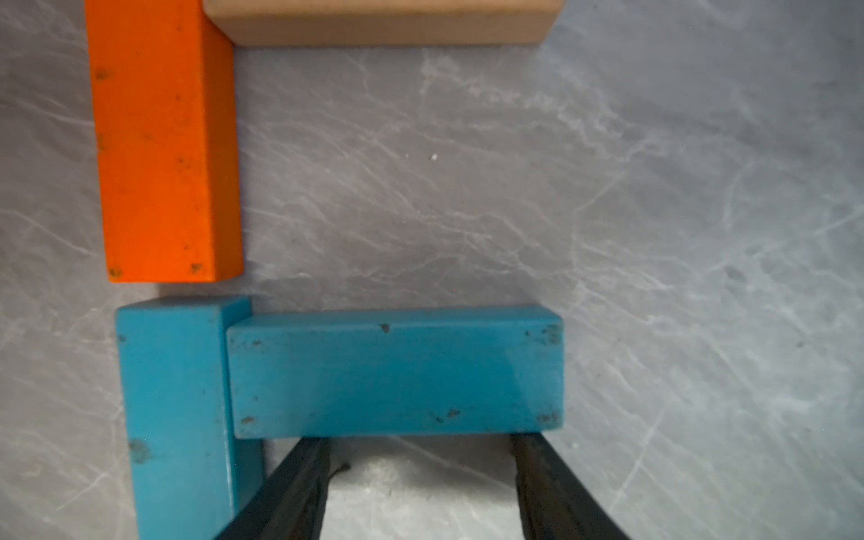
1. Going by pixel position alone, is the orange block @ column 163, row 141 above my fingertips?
Yes.
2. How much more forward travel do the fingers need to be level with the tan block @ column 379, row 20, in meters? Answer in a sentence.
Moving straight along its axis, the tool tip reaches the level of the tan block @ column 379, row 20 after 0.032 meters.
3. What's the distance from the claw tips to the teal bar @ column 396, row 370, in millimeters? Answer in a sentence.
The teal bar @ column 396, row 370 lies roughly 29 millimeters from the fingertips.
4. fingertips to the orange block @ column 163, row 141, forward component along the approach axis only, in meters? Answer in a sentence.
The approach depth from the fingertips to the orange block @ column 163, row 141 is about 0.019 meters.
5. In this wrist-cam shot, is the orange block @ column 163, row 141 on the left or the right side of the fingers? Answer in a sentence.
From the hand's current position, the orange block @ column 163, row 141 is to the left.
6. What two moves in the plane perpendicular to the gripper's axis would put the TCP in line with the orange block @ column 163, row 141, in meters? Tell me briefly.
Go 0.067 meters left and 0.079 meters up.
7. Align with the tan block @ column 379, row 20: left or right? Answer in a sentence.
In the photo, the tan block @ column 379, row 20 is found to the left of the gripper.
